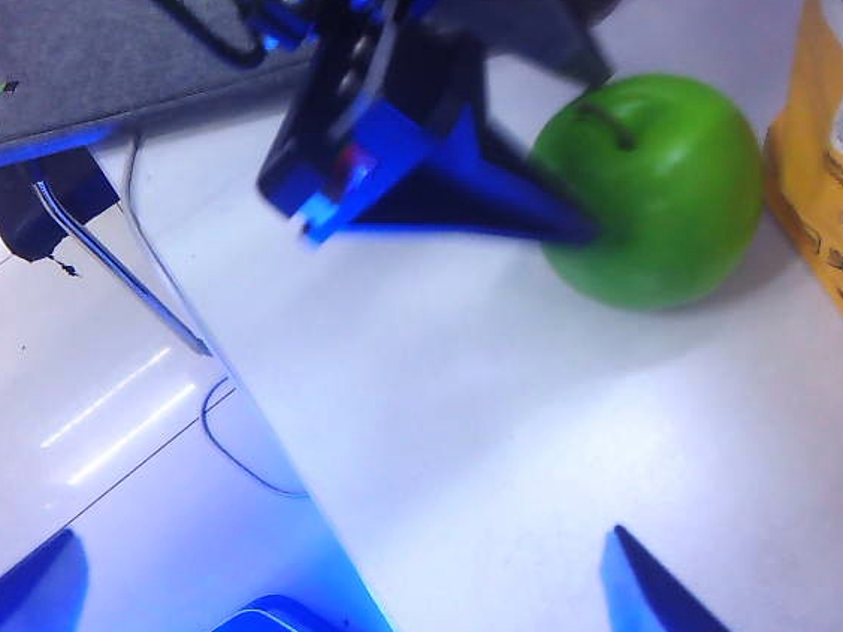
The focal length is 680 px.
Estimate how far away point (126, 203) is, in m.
0.36
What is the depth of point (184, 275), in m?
0.33
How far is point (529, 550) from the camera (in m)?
0.24
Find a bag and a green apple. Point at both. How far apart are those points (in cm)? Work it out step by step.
Bag: at (822, 141), depth ≈ 20.1 cm
Green apple: at (656, 153), depth ≈ 20.8 cm
Gap in the image plane ≈ 4.7 cm
Depth gap = 20.8 − 20.1 = 0.7 cm
Distance = √(gap in the image plane² + depth gap²) = √(4.7² + 0.7²) = 4.8 cm
